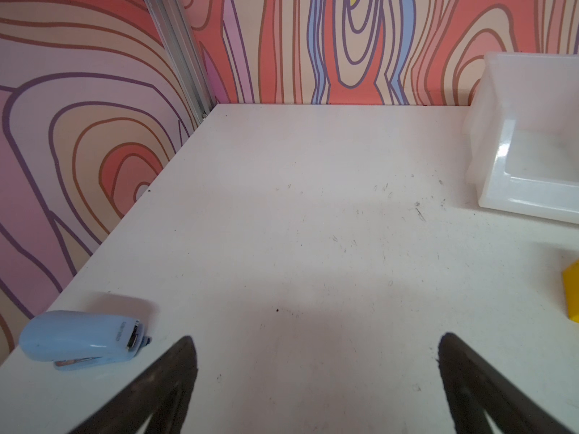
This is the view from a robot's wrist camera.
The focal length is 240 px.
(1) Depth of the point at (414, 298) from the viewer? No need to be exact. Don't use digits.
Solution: Seventeen centimetres.
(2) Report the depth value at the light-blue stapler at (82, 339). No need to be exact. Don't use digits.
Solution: Sixteen centimetres.
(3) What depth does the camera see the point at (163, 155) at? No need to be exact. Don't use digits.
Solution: Forty-one centimetres.
